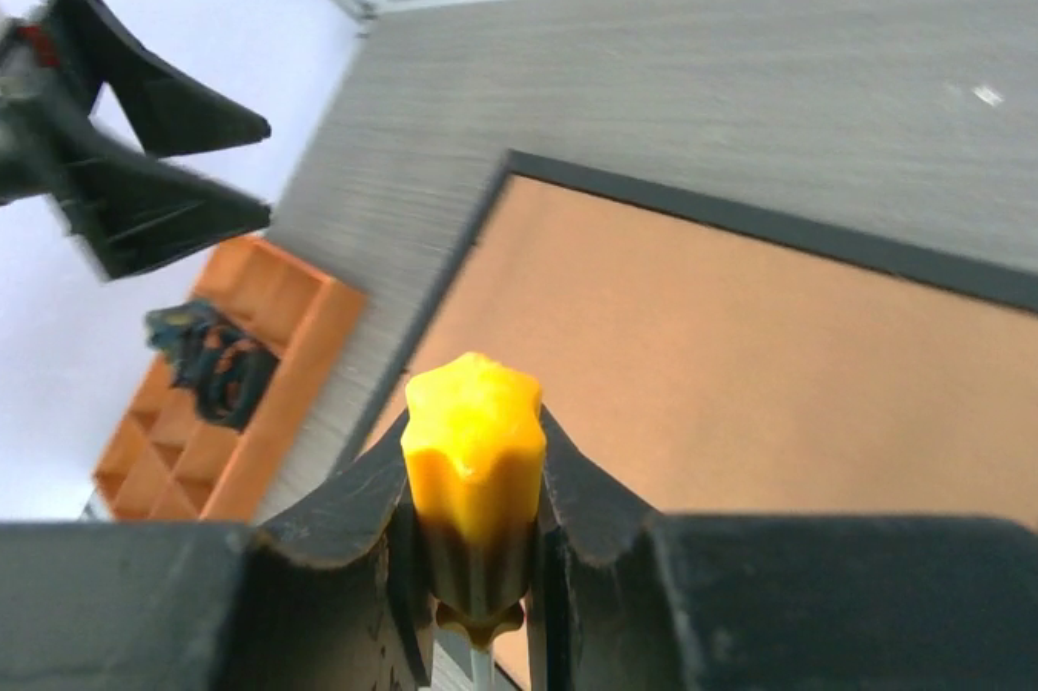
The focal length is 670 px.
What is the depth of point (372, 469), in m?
0.10
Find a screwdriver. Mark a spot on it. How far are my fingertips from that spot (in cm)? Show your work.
Where the fingertips would meet: pixel (480, 411), depth ~ 14.9 cm
Screwdriver: pixel (472, 433), depth ~ 8.8 cm
Forward = object depth - fingertip depth = 8.8 - 14.9 = -6.1 cm
Right of the fingertips ~ 0.0 cm
Down from the fingertips ~ -0.4 cm
Total distance = sqrt(forward**2 + right**2 + down**2) = sqrt((-6.1)**2 + 0.0**2 + (-0.4)**2) = 6.1 cm
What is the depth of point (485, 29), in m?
0.70
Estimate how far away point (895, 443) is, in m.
0.34
